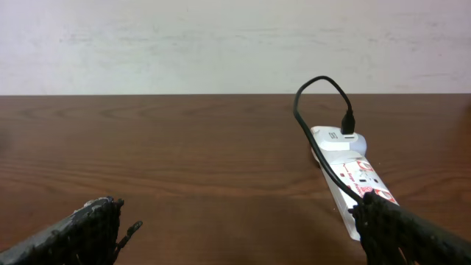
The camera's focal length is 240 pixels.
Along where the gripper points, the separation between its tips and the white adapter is 22cm.
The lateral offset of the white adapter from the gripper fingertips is 15cm right.
